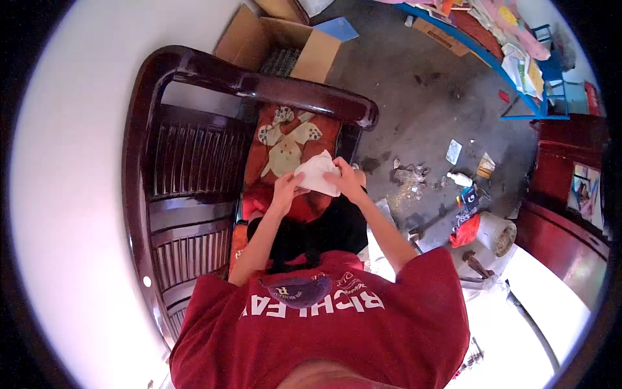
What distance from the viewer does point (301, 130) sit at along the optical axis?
806 millimetres

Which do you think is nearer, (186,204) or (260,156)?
(186,204)

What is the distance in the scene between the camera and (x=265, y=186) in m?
0.910

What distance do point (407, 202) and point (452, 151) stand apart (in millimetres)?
477

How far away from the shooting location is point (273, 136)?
864 mm

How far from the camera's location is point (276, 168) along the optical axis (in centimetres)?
90.4

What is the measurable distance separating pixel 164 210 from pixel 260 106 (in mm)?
599

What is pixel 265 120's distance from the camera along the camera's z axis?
83.9cm

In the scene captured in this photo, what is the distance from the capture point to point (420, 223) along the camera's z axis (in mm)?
1191

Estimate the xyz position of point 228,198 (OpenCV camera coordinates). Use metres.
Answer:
(-0.391, 0.035, 0.881)

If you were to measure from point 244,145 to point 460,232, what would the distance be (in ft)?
4.941

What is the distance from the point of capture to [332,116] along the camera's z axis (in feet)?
2.571

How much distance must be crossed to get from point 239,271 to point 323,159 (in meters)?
0.364

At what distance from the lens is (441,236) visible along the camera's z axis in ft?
3.855

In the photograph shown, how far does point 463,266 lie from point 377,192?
0.921m

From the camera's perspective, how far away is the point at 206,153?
68.9cm

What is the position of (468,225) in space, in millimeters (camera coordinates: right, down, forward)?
(1156, 255, 1110)

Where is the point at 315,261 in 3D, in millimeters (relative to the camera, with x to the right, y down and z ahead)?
(9, 182, 492)

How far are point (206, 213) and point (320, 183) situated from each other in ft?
1.796
